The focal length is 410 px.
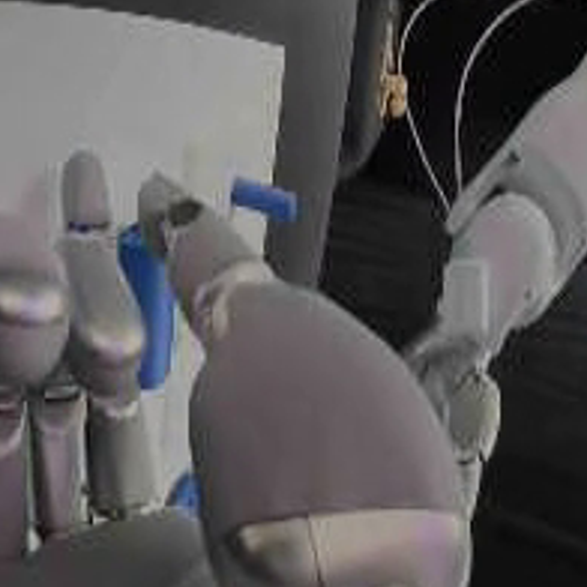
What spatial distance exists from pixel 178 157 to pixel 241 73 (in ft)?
0.280

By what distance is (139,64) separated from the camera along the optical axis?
0.155 metres

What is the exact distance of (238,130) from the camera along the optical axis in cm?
26.7

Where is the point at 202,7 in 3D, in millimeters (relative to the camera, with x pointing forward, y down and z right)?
(197, -126, -43)

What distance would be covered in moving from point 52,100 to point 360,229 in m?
2.336

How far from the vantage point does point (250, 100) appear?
10.98 inches

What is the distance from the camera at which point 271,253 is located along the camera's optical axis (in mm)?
428

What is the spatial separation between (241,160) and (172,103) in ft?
0.329

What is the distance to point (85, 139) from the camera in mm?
135

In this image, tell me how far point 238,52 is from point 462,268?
0.757 ft

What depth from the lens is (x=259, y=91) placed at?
0.292 metres

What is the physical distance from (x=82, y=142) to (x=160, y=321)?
0.068 m

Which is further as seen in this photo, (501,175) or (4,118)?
(501,175)

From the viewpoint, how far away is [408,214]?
2786 mm

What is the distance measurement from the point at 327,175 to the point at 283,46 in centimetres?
33.0

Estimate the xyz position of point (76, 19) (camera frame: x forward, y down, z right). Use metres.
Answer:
(0.115, -0.080, -0.072)

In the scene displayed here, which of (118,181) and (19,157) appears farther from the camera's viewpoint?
(118,181)

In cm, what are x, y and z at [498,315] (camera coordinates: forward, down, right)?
(34.1, 1.6, 17.9)

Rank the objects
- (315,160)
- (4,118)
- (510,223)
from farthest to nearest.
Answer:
(315,160) → (510,223) → (4,118)

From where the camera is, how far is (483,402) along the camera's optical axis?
1.115 ft

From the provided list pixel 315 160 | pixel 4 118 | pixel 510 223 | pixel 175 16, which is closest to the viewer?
pixel 4 118

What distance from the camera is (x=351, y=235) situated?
90.44 inches

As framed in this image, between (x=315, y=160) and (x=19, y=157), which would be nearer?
(x=19, y=157)
